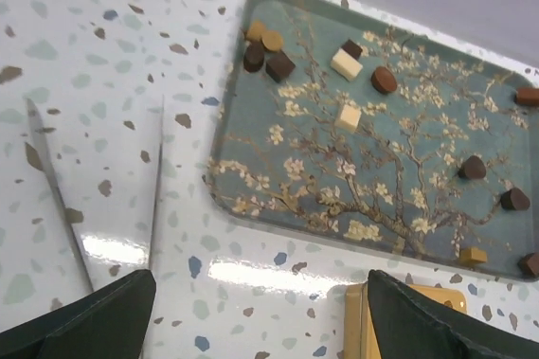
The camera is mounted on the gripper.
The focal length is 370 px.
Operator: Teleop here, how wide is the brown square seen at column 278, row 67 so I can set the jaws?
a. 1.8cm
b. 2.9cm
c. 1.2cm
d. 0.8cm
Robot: b
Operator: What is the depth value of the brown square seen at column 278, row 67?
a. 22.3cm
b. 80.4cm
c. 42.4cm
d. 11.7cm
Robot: c
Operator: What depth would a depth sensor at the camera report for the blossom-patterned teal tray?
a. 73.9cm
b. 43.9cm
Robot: b
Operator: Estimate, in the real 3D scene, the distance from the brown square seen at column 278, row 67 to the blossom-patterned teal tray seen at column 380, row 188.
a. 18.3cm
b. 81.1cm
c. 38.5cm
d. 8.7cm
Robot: a
